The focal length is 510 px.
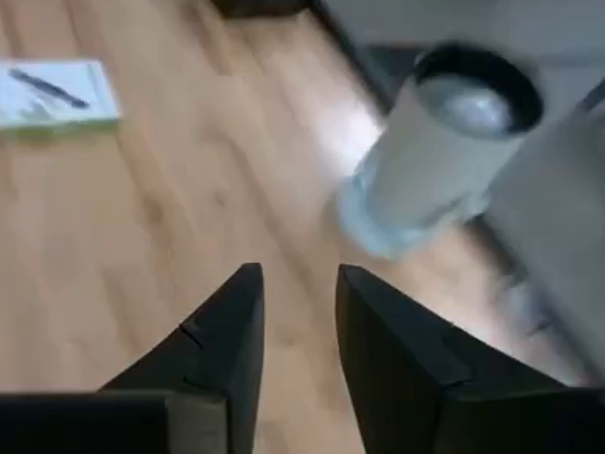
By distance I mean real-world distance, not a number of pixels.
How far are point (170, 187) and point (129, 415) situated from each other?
1.468 ft

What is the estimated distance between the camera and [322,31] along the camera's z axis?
71.7cm

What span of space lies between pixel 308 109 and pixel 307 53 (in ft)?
0.365

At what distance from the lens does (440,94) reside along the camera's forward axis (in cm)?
43.0

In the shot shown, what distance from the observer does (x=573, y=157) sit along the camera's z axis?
2.551 meters

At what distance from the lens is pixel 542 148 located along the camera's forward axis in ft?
8.183

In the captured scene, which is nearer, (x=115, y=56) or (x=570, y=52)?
(x=115, y=56)

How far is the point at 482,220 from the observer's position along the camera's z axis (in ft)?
1.931

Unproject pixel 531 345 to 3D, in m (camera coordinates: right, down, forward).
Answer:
(0.226, 0.118, 0.528)

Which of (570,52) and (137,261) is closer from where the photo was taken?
(137,261)

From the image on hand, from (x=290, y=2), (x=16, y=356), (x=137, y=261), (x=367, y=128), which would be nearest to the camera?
(x=16, y=356)

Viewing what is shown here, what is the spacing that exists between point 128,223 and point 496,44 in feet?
9.861

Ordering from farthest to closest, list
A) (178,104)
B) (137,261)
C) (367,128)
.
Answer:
(367,128)
(178,104)
(137,261)

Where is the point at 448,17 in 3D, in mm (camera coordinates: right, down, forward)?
(824, -1189, 2886)

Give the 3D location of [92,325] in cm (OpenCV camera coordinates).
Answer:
(-15.6, 7.3, 36.7)

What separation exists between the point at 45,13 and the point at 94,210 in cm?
26.6

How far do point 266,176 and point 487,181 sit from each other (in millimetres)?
211

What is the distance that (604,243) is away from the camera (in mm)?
2247

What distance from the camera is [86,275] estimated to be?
1.263ft

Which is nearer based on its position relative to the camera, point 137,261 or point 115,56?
point 137,261

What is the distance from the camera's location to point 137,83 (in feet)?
1.701

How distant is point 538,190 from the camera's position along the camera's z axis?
7.515 ft

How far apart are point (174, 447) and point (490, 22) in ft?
11.417
